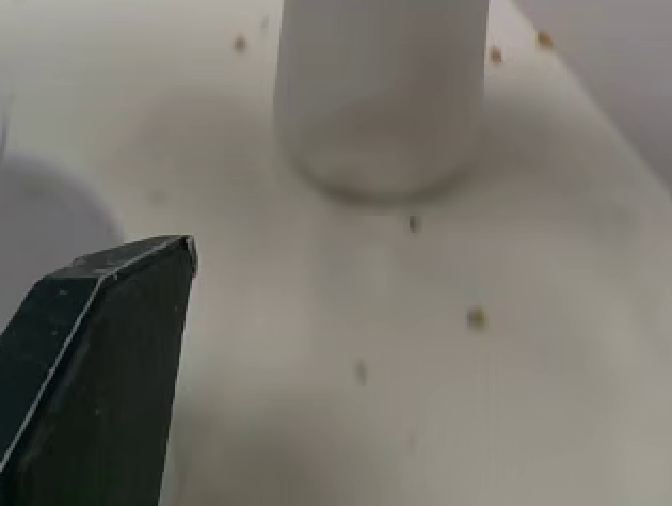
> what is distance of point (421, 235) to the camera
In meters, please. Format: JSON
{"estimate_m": 0.318}
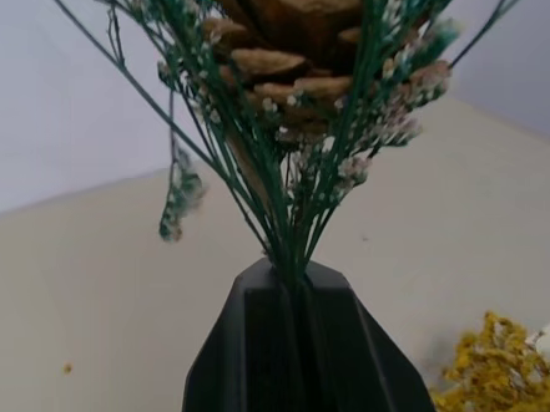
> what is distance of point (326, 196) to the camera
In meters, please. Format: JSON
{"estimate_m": 0.084}
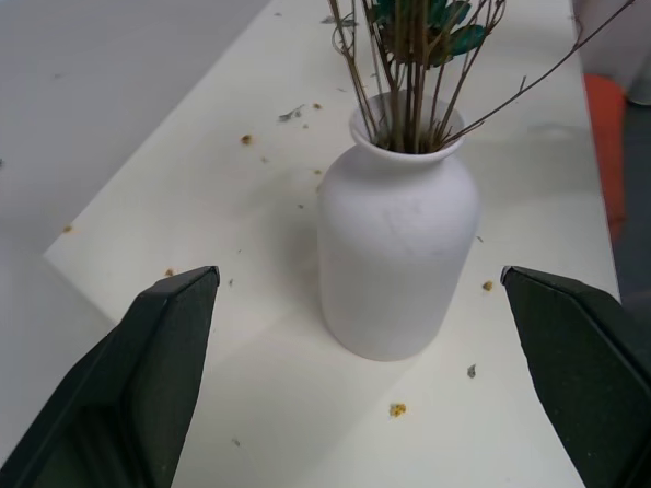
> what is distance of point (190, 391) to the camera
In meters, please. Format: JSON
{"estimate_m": 0.081}
